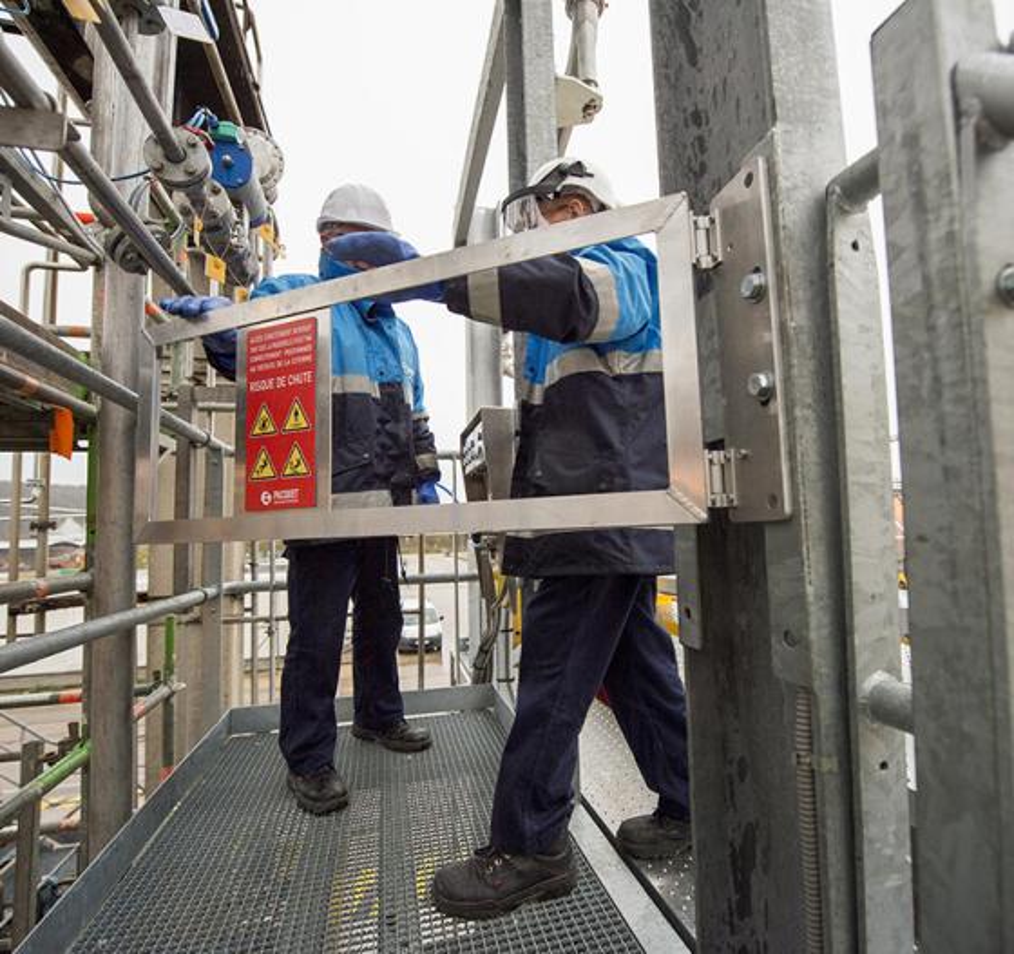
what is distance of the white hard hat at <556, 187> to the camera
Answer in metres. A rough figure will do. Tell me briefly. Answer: The depth of the white hard hat at <556, 187> is 1.7 m.
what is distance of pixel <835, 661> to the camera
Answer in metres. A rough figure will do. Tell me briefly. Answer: The depth of pixel <835, 661> is 0.9 m.
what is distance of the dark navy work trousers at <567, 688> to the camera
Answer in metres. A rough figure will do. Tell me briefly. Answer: The depth of the dark navy work trousers at <567, 688> is 1.6 m.
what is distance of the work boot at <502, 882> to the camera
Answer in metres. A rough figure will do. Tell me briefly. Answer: The depth of the work boot at <502, 882> is 1.6 m.
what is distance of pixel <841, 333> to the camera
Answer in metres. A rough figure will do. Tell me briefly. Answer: The depth of pixel <841, 333> is 0.9 m.
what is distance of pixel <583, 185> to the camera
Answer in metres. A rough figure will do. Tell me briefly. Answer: The depth of pixel <583, 185> is 1.7 m.
